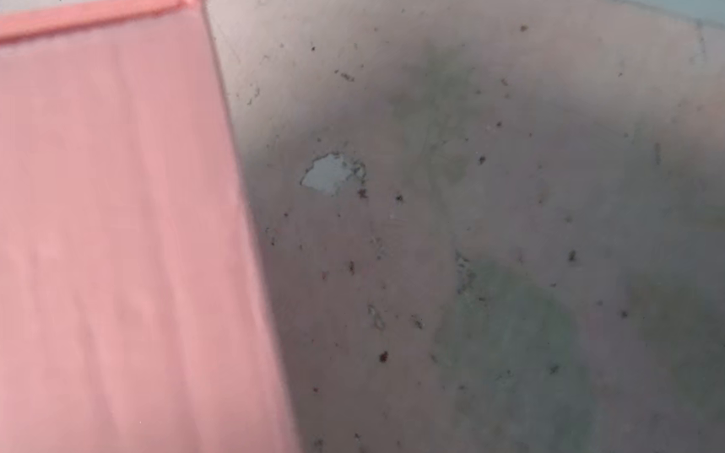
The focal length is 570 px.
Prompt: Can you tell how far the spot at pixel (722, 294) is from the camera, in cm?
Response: 13.2 centimetres.

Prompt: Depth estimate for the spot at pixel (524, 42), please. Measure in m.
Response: 0.149 metres.

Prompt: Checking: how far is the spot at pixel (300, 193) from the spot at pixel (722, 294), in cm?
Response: 9.4 centimetres.

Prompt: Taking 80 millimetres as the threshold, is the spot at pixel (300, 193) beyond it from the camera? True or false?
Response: True.

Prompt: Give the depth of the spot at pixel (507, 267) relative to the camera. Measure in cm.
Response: 14.4 centimetres.

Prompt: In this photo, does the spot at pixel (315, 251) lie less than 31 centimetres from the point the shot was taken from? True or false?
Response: True.

